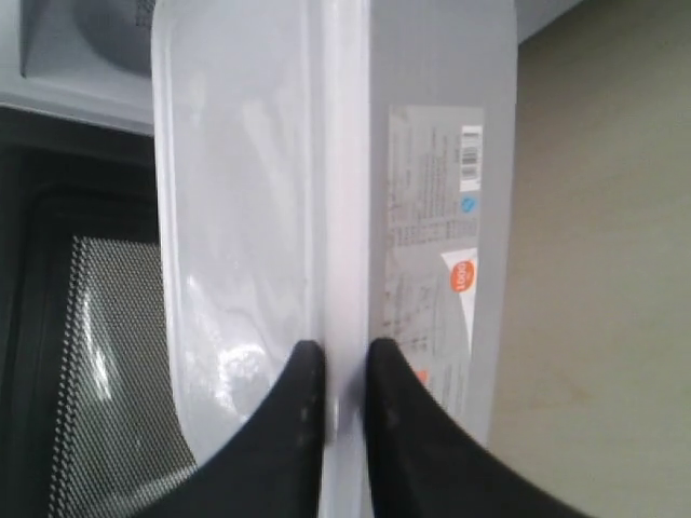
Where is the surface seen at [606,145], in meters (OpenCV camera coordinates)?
(0.117, -0.041, 0.239)

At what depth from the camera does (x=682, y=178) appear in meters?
0.207

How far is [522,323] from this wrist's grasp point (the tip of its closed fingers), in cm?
18.4

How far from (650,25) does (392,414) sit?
220 millimetres

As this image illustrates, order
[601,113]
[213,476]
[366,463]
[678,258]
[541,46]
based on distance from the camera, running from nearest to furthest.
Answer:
[213,476]
[366,463]
[678,258]
[601,113]
[541,46]

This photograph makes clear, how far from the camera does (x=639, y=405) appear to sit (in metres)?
0.220

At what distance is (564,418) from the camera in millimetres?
251

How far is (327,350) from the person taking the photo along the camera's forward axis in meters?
0.116

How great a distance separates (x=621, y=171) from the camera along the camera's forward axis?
0.758 ft

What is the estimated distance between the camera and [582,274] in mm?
248

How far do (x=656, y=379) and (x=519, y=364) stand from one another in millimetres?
72

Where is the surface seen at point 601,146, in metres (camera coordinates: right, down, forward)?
(0.116, -0.040, 0.241)

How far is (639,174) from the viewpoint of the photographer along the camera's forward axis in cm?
22.4

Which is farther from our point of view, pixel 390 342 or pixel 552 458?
pixel 552 458

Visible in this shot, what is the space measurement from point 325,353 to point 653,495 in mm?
175

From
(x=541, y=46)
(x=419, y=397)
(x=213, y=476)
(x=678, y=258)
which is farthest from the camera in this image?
(x=541, y=46)

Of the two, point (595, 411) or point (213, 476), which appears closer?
point (213, 476)

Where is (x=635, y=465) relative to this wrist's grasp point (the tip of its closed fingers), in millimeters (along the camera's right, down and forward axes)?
(119, 61, 98)

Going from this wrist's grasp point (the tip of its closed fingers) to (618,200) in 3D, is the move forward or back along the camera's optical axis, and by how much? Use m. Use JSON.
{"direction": "forward", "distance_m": 0.112}

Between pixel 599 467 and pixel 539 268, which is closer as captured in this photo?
pixel 599 467

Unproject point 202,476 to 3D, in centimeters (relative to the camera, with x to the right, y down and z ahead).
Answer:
(-1.8, 3.1, 6.8)

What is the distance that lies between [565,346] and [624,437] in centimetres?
4.5

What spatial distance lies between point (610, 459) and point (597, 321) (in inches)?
2.28

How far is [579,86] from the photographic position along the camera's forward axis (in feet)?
0.835

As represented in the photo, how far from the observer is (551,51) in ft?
0.893

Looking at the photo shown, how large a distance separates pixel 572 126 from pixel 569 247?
0.189 ft

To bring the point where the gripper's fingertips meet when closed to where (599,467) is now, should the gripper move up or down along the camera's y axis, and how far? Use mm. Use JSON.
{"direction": "down", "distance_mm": 68}
